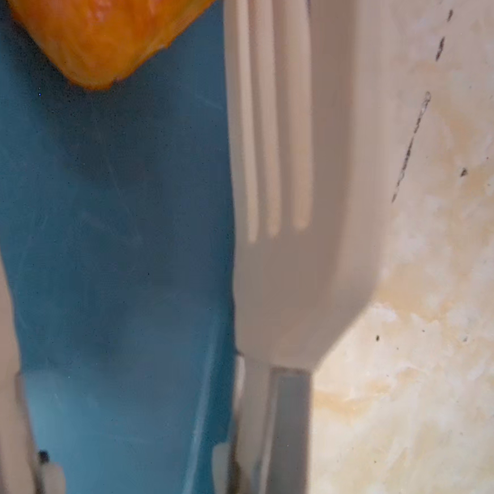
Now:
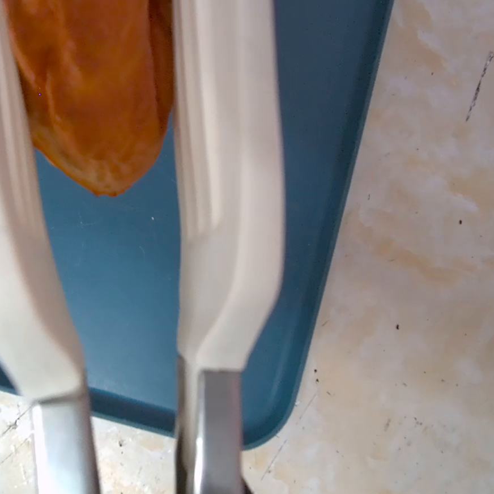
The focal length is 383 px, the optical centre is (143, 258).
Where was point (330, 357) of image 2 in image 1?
out of view
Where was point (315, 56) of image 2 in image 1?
[186, 133]
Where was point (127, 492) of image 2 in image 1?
out of view
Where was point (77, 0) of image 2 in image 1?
moved
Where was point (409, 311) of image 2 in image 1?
[319, 459]
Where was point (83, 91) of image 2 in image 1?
moved
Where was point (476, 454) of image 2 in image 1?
out of view
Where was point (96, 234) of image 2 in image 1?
out of view
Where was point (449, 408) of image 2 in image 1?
out of view
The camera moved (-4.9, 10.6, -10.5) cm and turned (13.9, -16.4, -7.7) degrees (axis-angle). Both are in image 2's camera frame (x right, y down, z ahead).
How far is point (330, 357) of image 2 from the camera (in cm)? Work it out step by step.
Match in image 1: out of view, so can't triangulate
Estimated depth ~ 22.4 cm
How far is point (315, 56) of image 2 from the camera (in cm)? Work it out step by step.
Match in image 1: (186, 133)
Lens distortion: small, but non-square pixels can throw off triangulation
Estimated depth ~ 22.0 cm
